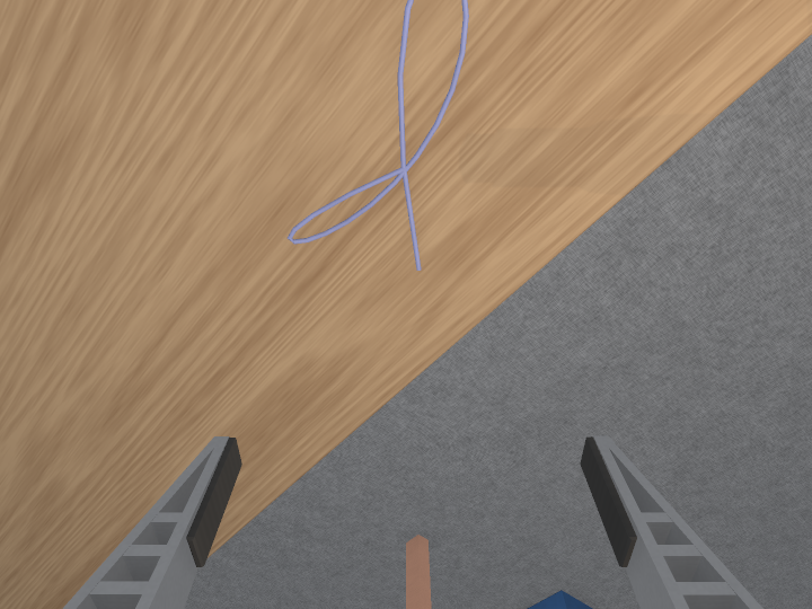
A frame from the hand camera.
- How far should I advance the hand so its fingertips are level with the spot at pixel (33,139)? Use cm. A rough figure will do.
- 30 cm
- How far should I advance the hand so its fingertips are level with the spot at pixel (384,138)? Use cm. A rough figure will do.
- 30 cm
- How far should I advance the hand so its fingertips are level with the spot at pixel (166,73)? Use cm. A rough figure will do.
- 30 cm
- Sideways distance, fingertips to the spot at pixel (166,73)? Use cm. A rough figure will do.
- 17 cm left
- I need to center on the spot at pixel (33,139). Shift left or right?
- left
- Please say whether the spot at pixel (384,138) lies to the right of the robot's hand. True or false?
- false
